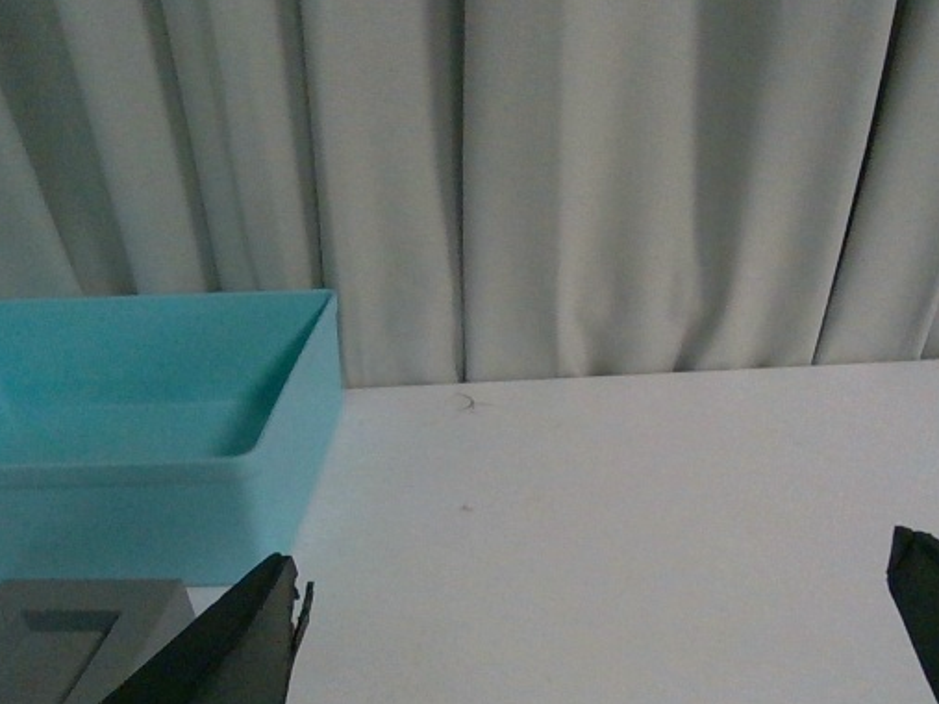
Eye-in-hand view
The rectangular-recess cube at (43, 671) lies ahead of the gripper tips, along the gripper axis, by 137 mm.
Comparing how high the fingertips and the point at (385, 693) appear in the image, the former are higher.
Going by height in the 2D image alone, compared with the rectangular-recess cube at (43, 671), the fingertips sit higher.
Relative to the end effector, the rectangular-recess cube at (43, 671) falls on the left.
